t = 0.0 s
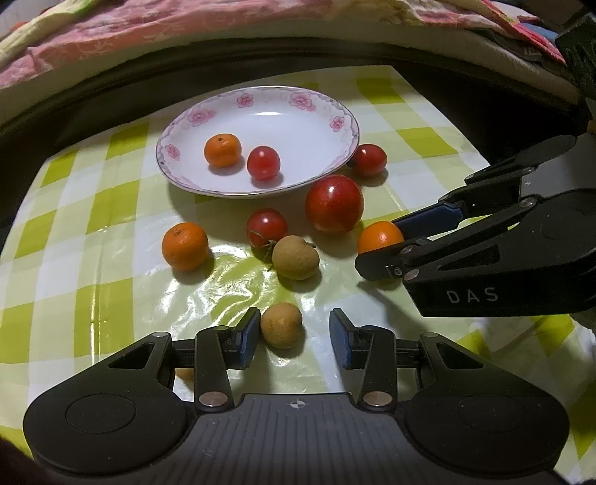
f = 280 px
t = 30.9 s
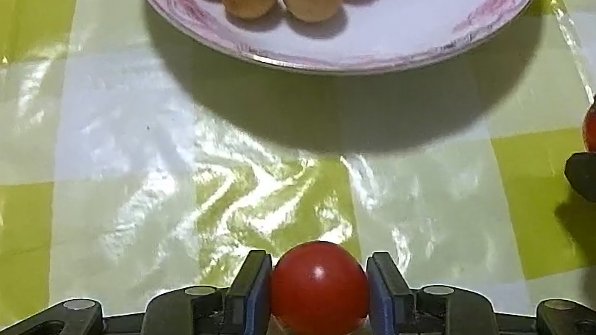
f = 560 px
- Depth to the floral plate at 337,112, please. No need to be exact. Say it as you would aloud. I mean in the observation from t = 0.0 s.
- two hundred forty-six millimetres
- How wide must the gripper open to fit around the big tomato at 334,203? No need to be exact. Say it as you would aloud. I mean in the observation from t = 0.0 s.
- forty millimetres
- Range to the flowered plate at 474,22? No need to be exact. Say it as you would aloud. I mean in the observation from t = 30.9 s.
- one hundred ninety-nine millimetres
